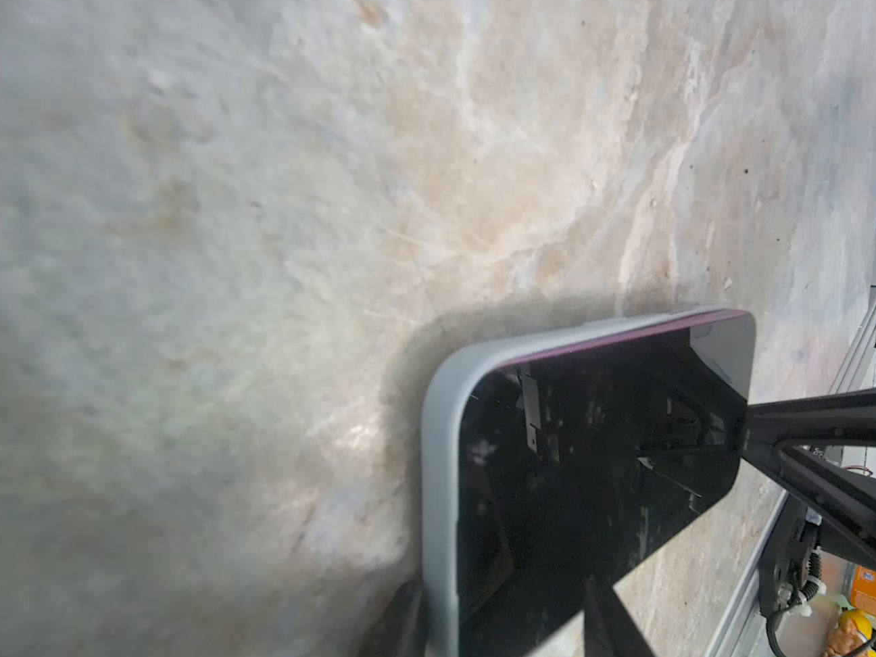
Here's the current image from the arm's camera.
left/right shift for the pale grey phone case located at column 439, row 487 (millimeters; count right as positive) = -11
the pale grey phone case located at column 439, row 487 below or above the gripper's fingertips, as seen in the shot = above
